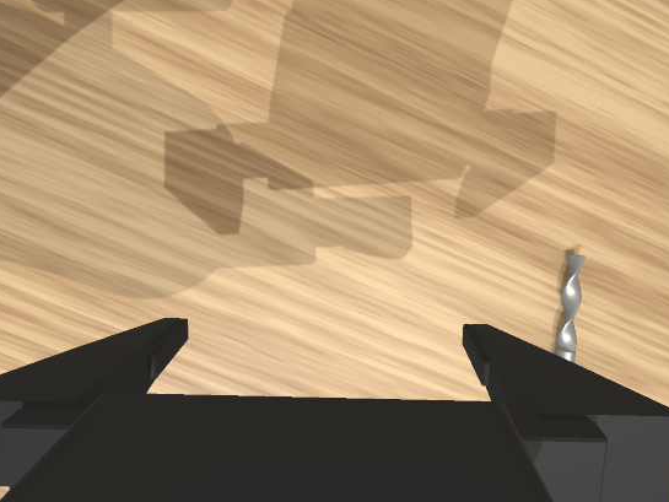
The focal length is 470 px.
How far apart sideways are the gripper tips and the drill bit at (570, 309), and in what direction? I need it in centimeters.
It's 10cm right.

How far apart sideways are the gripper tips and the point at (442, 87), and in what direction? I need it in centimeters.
It's 5cm right.

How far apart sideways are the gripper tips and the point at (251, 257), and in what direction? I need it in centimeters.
It's 3cm left.

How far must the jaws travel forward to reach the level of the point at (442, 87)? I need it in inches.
3in more.

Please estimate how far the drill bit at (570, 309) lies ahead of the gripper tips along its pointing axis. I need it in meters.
0.06m.

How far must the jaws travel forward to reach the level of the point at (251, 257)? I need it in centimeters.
It's 5cm.

